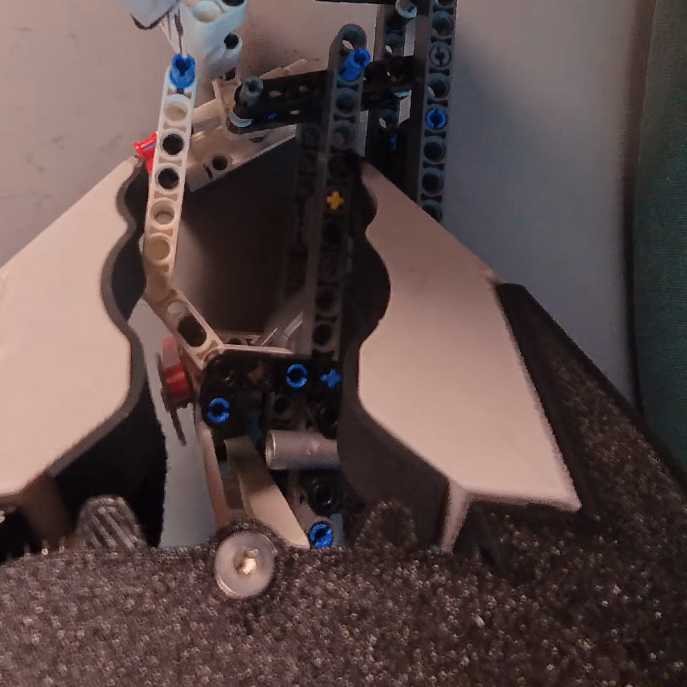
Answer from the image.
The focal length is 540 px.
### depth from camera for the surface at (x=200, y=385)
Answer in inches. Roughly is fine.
About 5 in from the camera.

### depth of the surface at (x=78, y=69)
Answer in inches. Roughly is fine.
It's about 6 in away.

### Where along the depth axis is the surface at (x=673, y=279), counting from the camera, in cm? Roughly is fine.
Roughly 22 cm.

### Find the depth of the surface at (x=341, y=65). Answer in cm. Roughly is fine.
Roughly 12 cm.

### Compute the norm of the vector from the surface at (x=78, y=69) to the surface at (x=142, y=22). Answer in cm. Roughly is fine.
About 5 cm.

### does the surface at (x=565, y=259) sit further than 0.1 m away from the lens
yes

